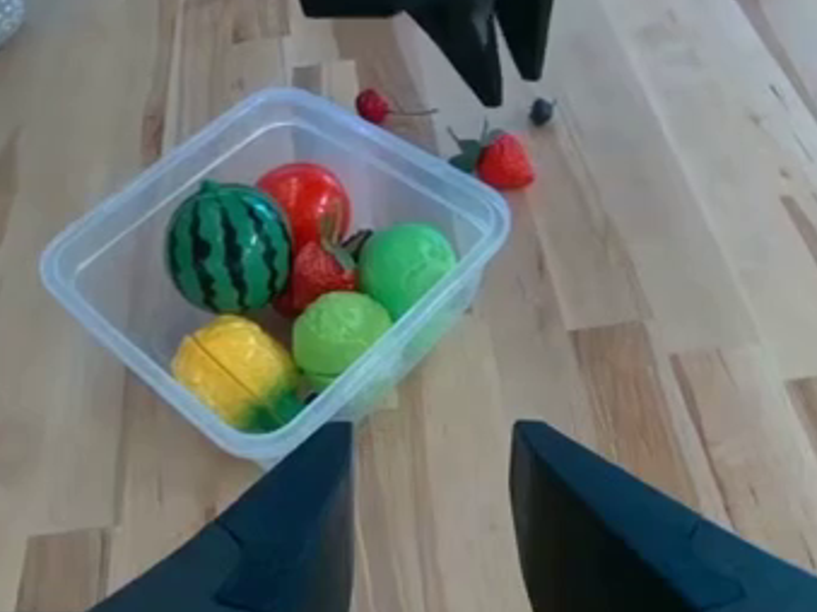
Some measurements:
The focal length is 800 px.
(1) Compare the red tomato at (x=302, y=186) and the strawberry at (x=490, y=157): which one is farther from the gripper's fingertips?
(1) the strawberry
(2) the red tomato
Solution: 1
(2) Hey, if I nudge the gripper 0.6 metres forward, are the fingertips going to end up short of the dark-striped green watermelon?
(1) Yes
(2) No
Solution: 2
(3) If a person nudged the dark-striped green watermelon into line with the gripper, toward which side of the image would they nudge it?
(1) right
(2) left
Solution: 1
